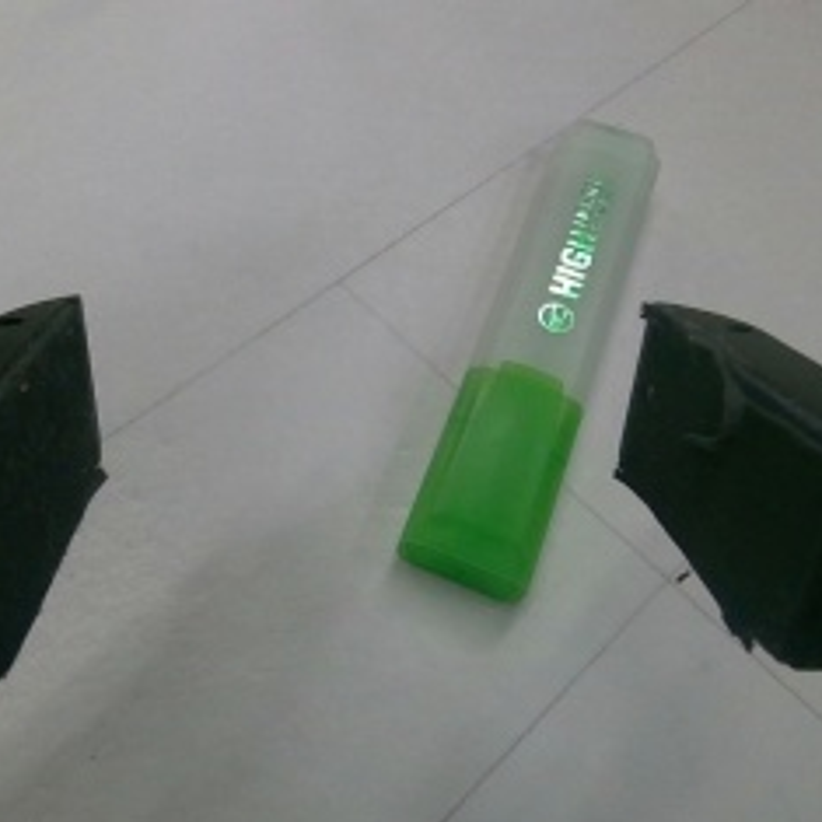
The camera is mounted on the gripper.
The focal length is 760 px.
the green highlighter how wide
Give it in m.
about 0.023 meters

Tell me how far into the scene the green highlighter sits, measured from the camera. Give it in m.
about 0.138 meters

